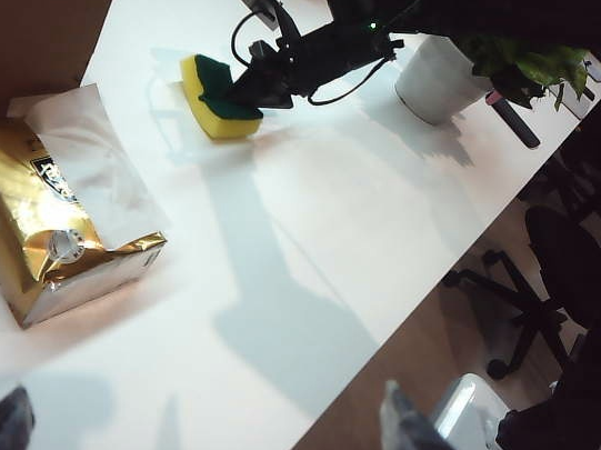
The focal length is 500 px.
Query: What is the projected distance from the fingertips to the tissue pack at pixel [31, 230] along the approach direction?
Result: 0.204 meters
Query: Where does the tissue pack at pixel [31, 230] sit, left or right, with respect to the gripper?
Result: Left
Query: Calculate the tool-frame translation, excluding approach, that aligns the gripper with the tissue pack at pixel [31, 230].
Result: Left by 0.133 meters, down by 0.089 meters
